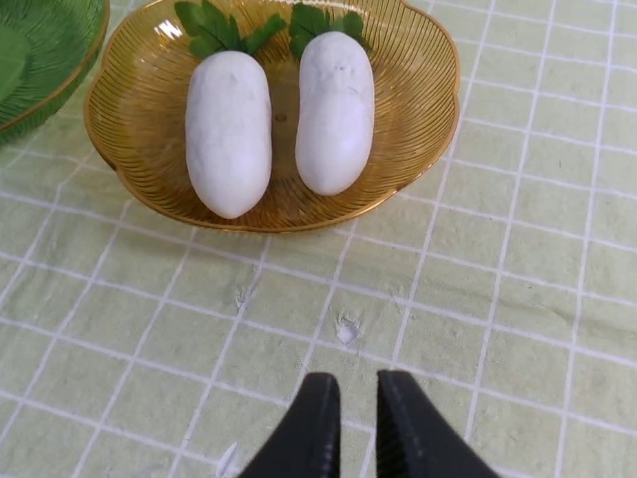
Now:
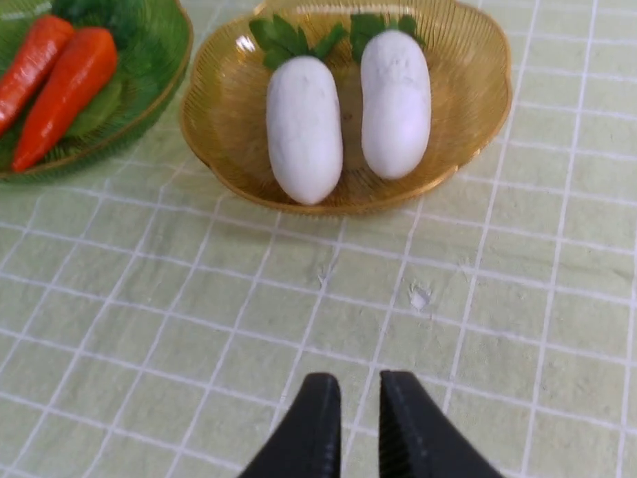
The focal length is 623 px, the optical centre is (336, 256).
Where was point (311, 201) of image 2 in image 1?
[232, 215]
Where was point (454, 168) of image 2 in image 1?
[393, 190]
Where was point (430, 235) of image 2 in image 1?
[363, 260]
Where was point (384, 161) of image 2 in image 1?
[319, 177]
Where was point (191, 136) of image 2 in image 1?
[98, 130]
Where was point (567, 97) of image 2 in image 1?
[516, 115]
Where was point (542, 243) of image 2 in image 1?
[482, 275]
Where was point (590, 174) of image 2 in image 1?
[535, 202]
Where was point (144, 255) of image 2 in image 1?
[33, 264]
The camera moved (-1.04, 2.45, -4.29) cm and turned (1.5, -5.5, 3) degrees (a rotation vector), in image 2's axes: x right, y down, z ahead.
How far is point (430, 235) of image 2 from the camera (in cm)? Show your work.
Match in image 1: (363, 260)
Lens distortion: small
Without the rotation = (363, 260) rotated by (-1.5, 5.5, -3) degrees = (424, 273)
Disparity in y = 273 - 235 = 38 px
Pixels from centre = 273 - 256 = 17 px
Depth = (focal length · move down - pixels from centre · move ahead) / disparity = (623 · 2.45 - 17 · (-4.29)) / 38 = (1526.35 - (-72.93)) / 38 = 1599.28 / 38 = 42.1 cm
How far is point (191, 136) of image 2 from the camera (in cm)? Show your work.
Match in image 1: (98, 130)
Lens distortion: small
Without the rotation = (98, 130) rotated by (-1.5, 5.5, -3) degrees = (160, 161)
Disparity in x = 160 - 191 = -31 px
Pixels from centre = 160 - 336 = -176 px
Depth = (focal length · move right - pixels from centre · move ahead) / disparity = (623 · (-1.04) - (-176) · (-4.29)) / (-31) = (-647.92 - 755.04) / (-31) = -1402.96 / (-31) = 45.3 cm
